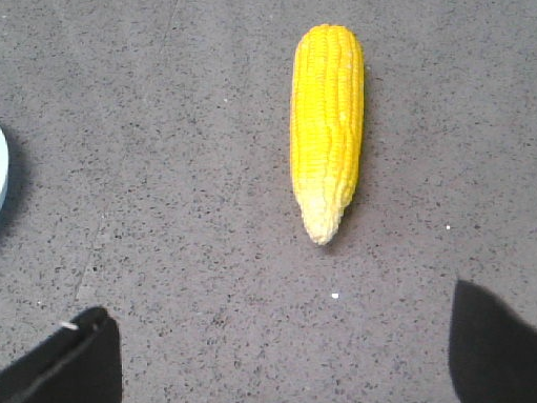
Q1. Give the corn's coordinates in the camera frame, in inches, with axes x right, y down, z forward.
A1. (1.3, -2.8, 13.4)

